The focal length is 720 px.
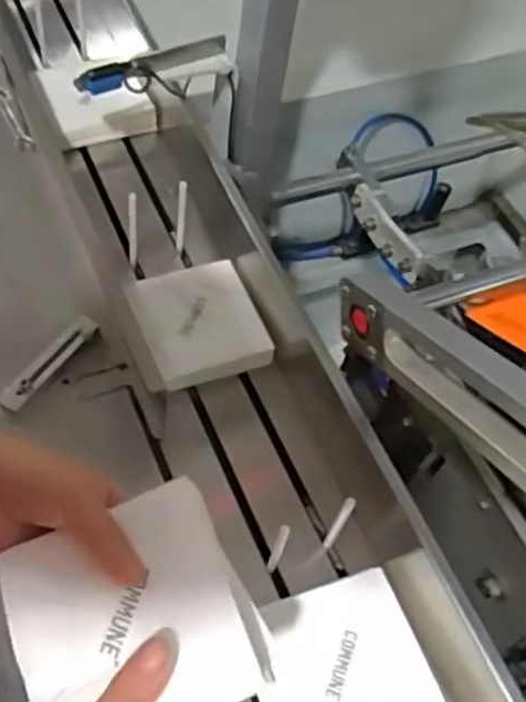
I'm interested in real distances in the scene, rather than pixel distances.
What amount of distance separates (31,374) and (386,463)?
1.001ft

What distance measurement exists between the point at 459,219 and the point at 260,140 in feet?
1.645

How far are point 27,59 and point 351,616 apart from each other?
689 mm

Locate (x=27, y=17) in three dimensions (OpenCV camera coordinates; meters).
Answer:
(-0.303, -0.428, 0.893)

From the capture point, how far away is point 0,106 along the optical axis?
801 millimetres

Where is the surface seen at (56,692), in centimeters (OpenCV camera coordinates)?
(-10.5, 17.3, 35.9)

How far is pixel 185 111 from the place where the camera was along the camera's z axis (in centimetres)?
79.1

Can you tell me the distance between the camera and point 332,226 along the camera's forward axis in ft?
3.669

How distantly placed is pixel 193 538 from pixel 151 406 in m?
0.246

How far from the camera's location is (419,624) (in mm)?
549

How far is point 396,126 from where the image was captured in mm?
1005

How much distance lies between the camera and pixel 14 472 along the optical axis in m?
0.380

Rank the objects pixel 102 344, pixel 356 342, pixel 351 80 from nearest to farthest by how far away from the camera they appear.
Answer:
pixel 356 342 → pixel 102 344 → pixel 351 80

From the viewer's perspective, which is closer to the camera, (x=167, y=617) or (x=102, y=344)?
(x=167, y=617)

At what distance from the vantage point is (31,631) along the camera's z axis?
0.372 metres

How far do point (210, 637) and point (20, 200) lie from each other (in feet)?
1.810

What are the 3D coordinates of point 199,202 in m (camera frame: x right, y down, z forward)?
(-0.075, -0.175, 0.837)

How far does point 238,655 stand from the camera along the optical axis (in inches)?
14.04

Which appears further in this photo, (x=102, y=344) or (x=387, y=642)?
(x=102, y=344)

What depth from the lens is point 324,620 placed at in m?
0.526

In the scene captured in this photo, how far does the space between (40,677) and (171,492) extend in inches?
4.53

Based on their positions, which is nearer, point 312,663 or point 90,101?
point 312,663

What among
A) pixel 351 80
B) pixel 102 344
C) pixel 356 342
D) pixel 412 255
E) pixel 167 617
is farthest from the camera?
pixel 351 80
